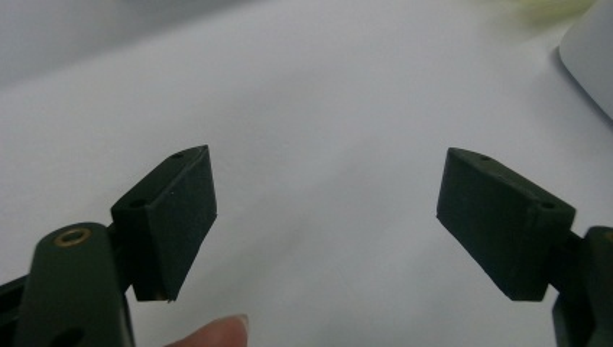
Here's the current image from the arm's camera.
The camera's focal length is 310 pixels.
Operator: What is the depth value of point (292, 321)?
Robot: ~13.5 cm
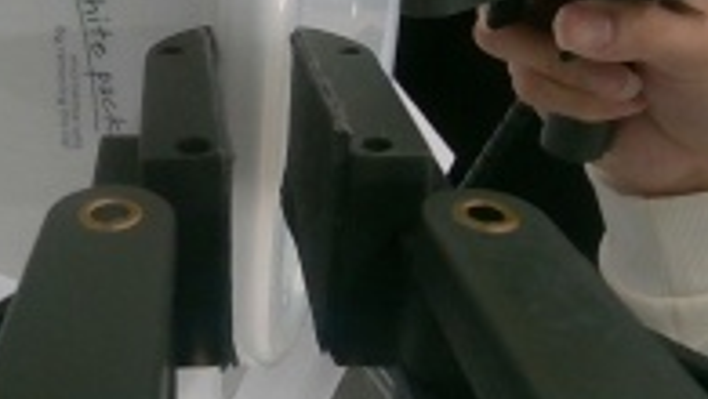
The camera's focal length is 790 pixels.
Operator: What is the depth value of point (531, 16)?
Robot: ~27.9 cm
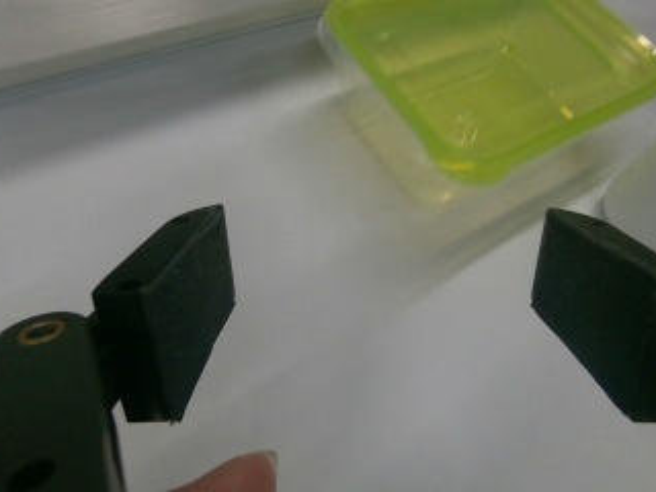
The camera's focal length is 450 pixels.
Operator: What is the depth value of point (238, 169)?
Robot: ~20.7 cm
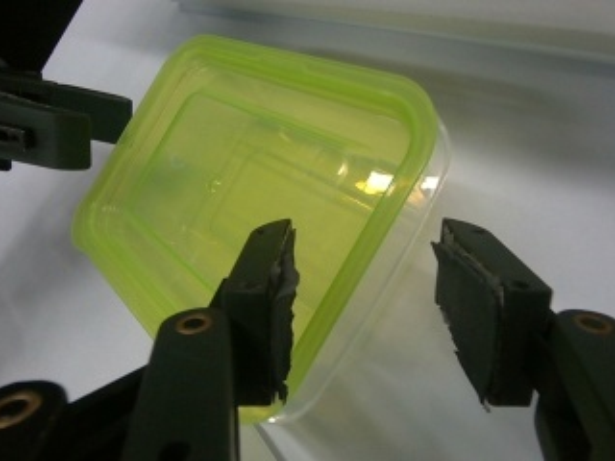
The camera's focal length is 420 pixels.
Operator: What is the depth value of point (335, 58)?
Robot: ~21.2 cm
